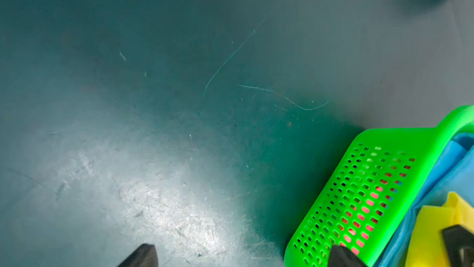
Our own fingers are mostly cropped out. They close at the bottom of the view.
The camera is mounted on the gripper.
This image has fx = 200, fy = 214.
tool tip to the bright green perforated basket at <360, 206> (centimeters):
14
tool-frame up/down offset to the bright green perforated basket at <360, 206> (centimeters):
down 4
